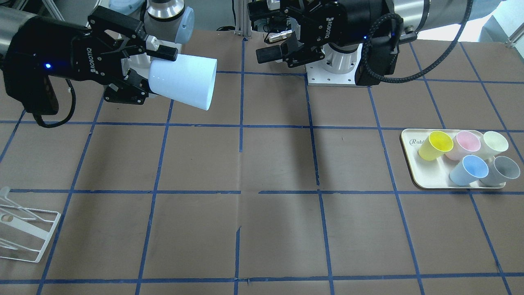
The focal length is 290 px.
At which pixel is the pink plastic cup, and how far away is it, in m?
(465, 143), 0.918 m
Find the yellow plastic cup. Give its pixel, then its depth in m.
(437, 143), 0.919 m
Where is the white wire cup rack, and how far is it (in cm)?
(24, 236), 75.3 cm
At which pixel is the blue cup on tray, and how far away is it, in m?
(471, 168), 0.872 m
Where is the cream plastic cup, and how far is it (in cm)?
(492, 144), 92.0 cm
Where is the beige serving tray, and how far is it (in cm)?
(436, 173), 90.9 cm
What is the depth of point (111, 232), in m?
0.775
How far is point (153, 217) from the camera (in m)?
0.803
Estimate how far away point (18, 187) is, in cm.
83.0
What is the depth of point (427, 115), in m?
1.033
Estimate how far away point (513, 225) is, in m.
0.835
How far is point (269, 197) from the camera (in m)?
0.847
